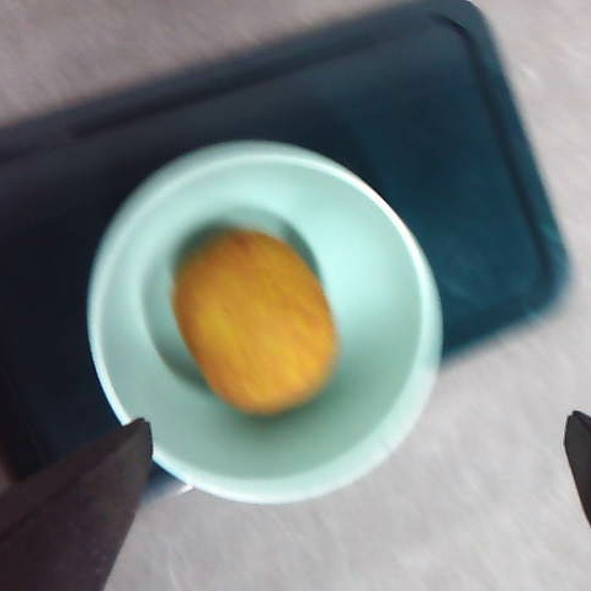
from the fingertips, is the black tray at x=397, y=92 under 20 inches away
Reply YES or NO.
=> YES.
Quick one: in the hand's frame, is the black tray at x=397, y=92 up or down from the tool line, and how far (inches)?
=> 2.7 up
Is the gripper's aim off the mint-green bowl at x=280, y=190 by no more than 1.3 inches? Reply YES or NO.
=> NO.
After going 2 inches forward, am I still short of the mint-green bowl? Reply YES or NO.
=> YES.
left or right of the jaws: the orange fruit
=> left
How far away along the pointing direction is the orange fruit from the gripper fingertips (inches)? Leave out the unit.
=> 3.6
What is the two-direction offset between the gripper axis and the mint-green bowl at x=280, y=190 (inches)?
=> 1.3 to the left, 1.3 up
